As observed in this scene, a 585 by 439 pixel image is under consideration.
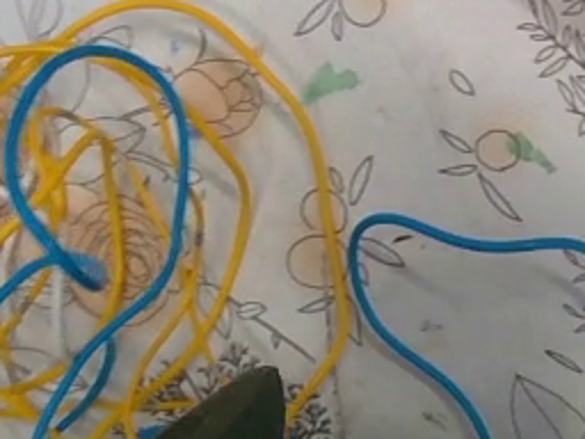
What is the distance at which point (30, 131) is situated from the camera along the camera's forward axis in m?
0.200

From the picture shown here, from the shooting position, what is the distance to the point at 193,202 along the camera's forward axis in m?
0.189

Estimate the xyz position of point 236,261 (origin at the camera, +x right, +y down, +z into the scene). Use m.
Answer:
(-0.011, 0.009, 0.187)

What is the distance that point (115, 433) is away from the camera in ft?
0.644

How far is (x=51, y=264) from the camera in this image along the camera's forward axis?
7.87 inches

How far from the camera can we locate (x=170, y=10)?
0.623 feet

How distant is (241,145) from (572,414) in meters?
0.085

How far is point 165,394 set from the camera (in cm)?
19.3

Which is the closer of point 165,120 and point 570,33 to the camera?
point 570,33

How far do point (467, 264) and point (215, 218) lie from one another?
0.171 ft

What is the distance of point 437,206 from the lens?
17.4 centimetres

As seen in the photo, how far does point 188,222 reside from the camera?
0.190m

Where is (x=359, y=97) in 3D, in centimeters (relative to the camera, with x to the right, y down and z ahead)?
(1.4, -2.4, 17.8)

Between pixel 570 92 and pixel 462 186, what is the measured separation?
0.027 metres

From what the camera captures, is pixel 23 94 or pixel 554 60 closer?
pixel 554 60

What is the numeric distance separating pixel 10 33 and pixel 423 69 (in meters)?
0.088

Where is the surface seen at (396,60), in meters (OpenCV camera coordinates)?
(0.020, -0.031, 0.175)

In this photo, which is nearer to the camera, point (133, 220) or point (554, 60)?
point (554, 60)

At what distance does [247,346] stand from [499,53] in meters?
0.077

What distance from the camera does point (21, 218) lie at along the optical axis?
0.202m
